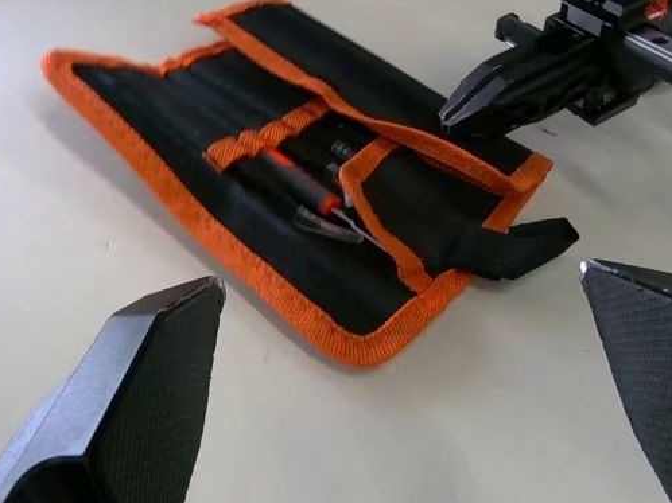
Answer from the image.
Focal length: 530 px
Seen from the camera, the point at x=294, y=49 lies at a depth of 268 mm.
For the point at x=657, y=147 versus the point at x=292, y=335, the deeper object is the point at x=657, y=147.
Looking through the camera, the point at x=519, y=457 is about 165 mm away.
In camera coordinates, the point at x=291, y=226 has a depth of 187 mm.
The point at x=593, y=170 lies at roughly 266 mm from the camera.
